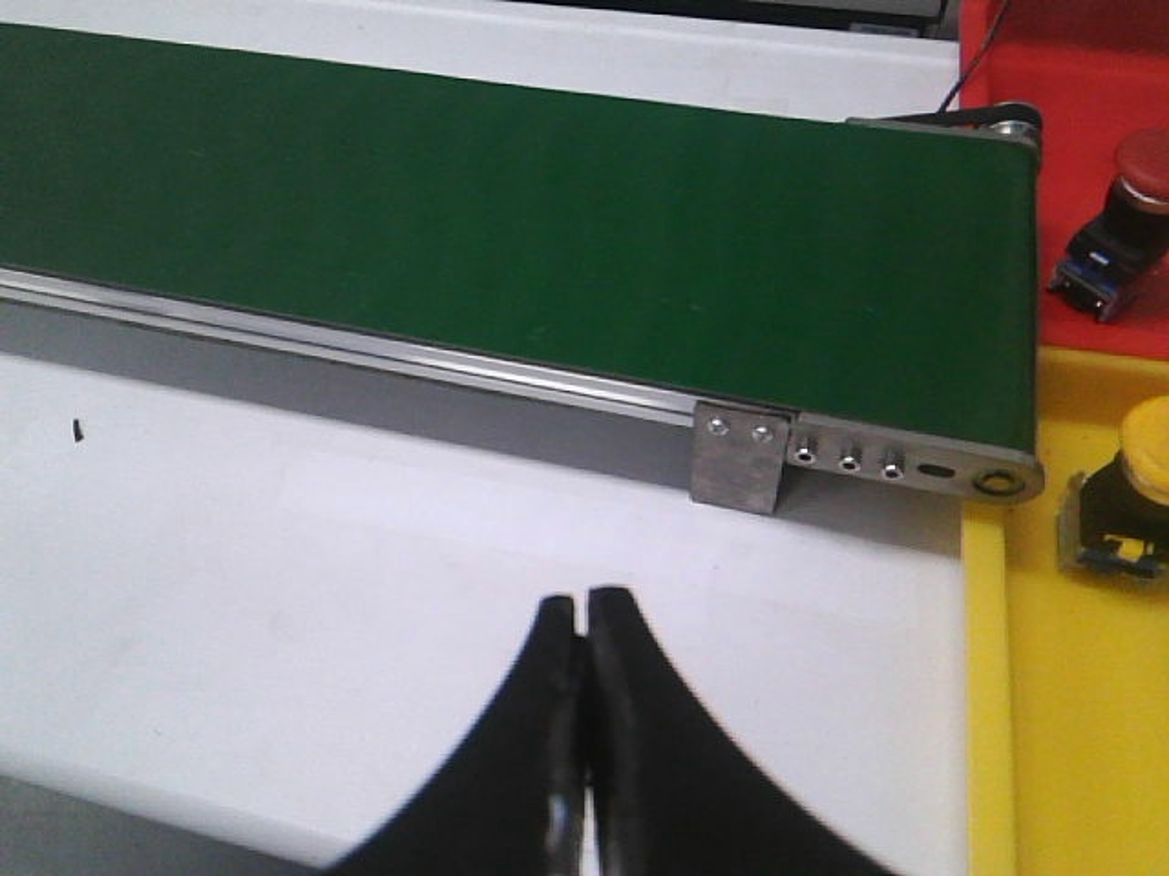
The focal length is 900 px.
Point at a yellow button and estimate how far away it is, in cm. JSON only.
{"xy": [1146, 424], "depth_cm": 28.2}
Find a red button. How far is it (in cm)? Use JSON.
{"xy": [1142, 154], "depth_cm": 34.4}
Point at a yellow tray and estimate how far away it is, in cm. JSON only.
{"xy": [1065, 648], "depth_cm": 32.0}
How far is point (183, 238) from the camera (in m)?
0.37
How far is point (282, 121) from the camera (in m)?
0.41
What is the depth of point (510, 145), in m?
0.38
